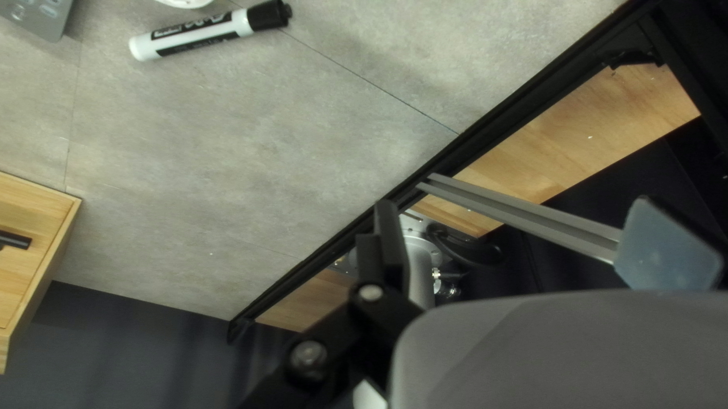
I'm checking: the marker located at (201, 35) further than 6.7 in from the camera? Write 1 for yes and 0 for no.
1
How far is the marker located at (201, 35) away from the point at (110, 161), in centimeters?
around 22.4 cm
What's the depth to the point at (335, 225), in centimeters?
around 50.3 cm
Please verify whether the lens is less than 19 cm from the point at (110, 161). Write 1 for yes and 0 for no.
0
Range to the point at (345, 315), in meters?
around 0.106 m
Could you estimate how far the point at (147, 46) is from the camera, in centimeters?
around 28.7 cm
